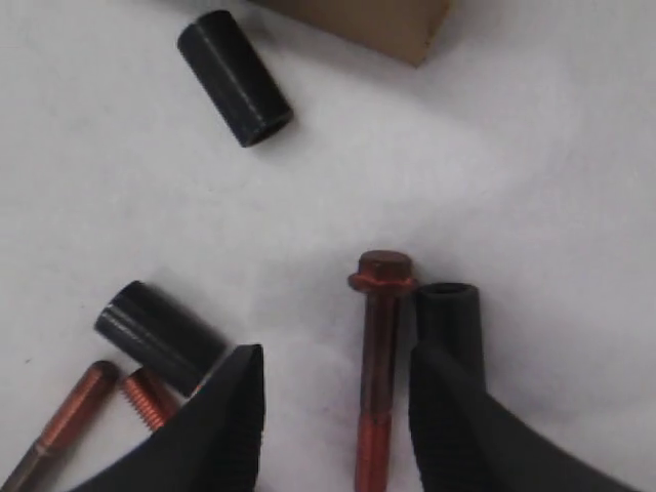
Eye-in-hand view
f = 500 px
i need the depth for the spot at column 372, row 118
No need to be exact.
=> 15 cm.
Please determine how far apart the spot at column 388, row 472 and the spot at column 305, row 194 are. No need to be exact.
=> 9 cm.
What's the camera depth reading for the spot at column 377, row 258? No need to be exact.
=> 14 cm.
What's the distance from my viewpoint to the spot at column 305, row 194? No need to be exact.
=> 15 cm.
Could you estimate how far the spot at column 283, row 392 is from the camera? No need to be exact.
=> 16 cm.
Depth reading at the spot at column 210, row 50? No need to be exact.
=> 14 cm.
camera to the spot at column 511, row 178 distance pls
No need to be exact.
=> 15 cm.
